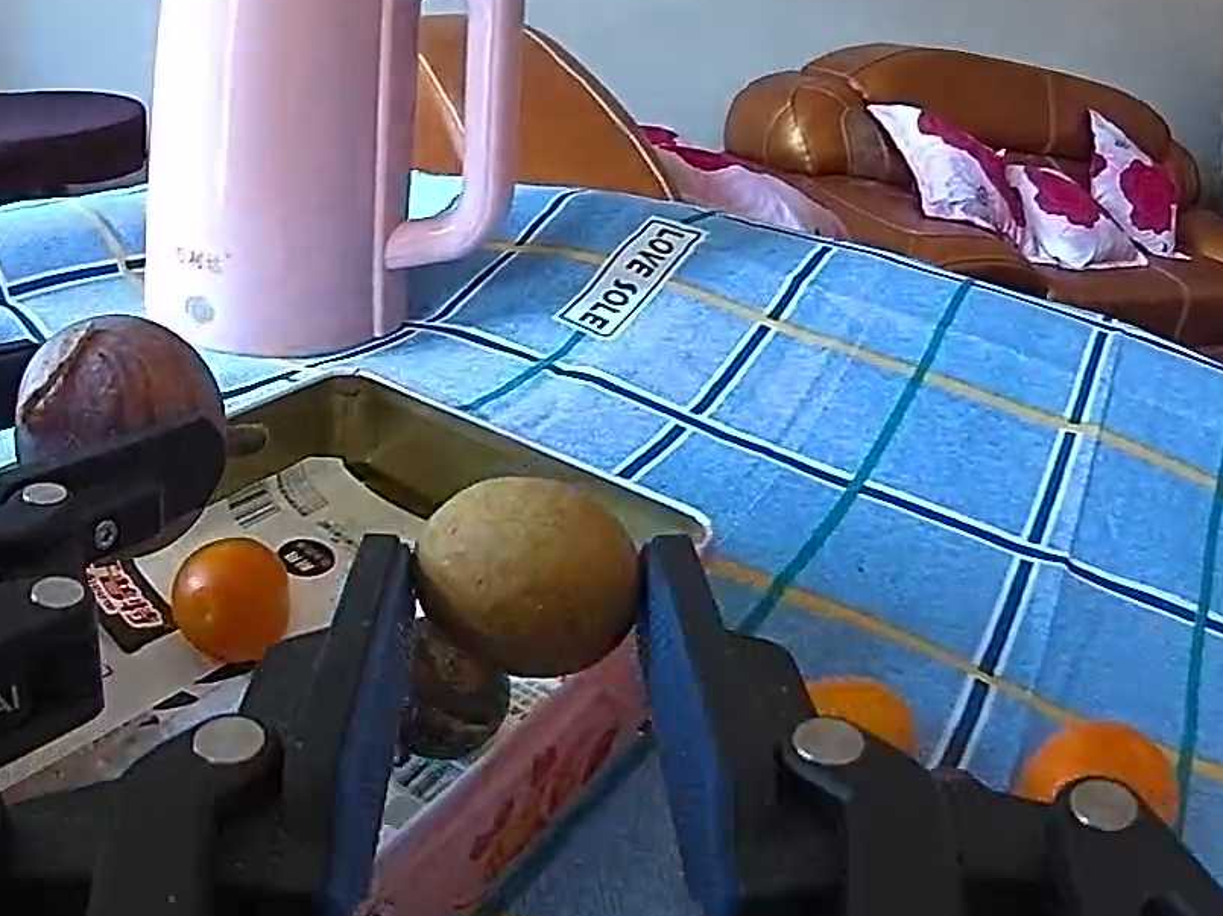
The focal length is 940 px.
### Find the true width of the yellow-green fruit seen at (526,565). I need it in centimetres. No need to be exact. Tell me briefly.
Maybe 3 cm.

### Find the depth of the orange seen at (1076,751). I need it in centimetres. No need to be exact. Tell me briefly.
19 cm.

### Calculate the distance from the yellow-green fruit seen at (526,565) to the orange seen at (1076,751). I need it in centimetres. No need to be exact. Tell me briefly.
Straight line: 18 cm.

